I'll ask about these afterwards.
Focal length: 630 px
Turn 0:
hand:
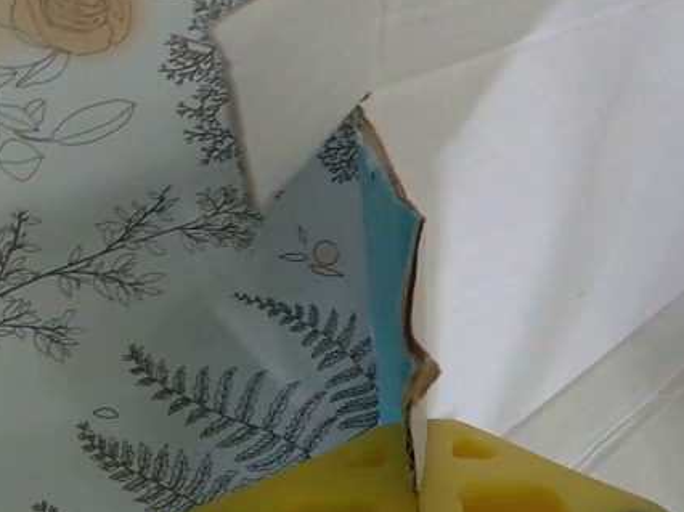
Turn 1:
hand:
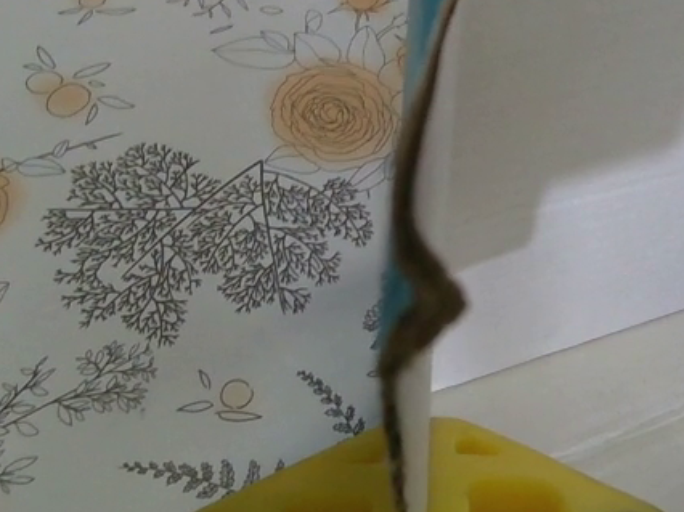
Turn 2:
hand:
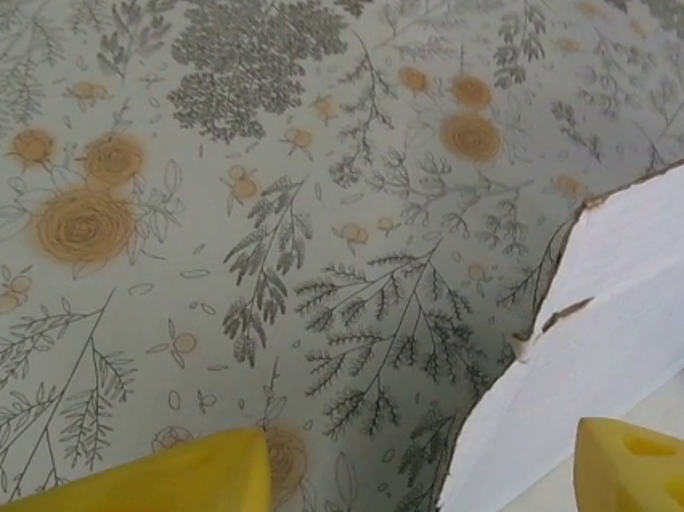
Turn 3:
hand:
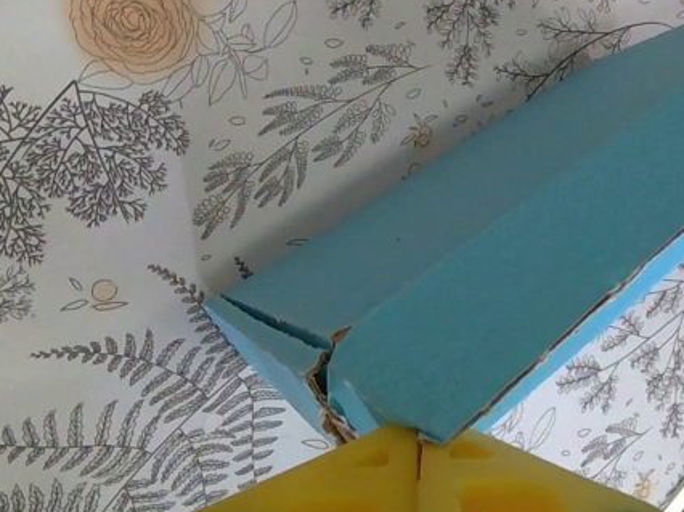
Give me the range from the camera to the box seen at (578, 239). 114 mm
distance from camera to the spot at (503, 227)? 121 mm
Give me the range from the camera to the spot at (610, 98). 171 mm
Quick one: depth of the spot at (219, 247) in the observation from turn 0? 168 mm
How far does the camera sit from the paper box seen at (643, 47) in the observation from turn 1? 88 mm
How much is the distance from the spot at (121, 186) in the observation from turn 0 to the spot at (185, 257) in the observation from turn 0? 23 mm
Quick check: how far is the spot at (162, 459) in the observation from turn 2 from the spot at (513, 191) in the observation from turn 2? 309 mm
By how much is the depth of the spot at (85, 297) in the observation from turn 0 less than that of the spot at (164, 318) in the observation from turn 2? 136 mm
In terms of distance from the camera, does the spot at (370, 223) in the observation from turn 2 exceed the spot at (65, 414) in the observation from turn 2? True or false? true
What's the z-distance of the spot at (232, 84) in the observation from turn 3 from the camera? 222 mm
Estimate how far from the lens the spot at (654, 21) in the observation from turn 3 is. 286 mm
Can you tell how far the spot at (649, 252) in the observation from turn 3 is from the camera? 109 mm
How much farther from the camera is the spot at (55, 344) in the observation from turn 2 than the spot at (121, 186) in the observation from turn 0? 118 mm
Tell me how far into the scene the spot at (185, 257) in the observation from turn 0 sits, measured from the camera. 165 mm
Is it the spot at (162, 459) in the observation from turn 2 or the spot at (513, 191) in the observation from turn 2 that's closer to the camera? the spot at (162, 459) in the observation from turn 2
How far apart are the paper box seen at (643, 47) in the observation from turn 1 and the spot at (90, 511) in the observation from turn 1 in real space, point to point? 141 mm
